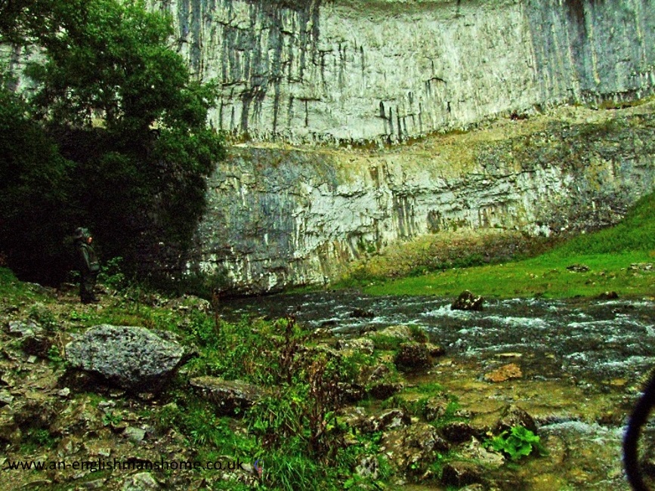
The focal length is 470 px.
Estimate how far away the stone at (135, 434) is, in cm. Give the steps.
Opposite edges: (123, 430), (144, 437)
Physical span ≈ 28.8 cm
Span in the image = √((144 − 123)² + (437 − 430)²) = 22 px
Distance from the camera = focal length × physical span ÷ span in the image = 470 × 28.8 ÷ 22 = 615.3 cm
